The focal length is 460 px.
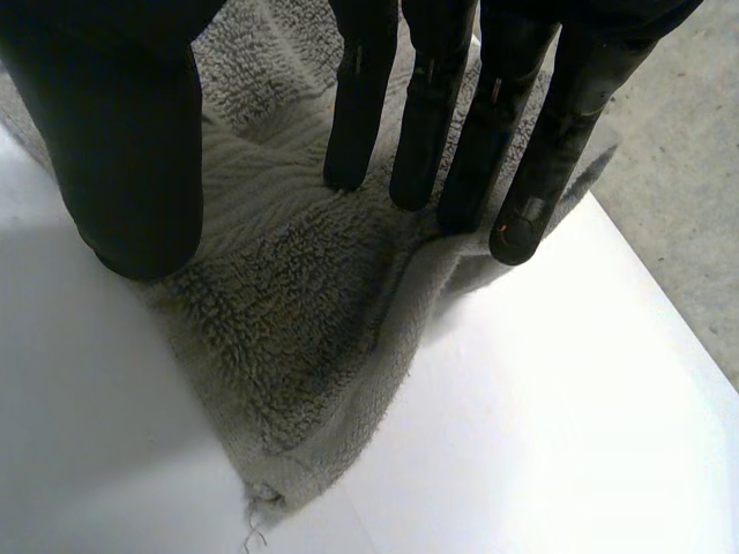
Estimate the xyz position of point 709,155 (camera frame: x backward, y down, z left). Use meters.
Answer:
(-0.485, -0.127, -0.370)

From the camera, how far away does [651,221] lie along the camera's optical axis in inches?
20.73

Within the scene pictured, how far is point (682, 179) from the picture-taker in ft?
1.647

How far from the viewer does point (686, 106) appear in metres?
0.489

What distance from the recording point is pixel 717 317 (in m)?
0.505

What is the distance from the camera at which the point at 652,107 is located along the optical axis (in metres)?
0.507

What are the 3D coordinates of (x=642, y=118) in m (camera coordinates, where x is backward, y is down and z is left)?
(-0.515, -0.177, -0.317)

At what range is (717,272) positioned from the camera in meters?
0.498

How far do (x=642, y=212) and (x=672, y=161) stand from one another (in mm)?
63

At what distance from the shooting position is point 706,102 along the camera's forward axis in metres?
0.479

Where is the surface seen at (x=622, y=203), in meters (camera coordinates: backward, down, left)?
(-0.541, -0.083, -0.308)

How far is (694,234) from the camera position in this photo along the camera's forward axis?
1.655 ft

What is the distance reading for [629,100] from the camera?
51.9 cm

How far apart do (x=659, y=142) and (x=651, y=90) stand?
5.8 centimetres
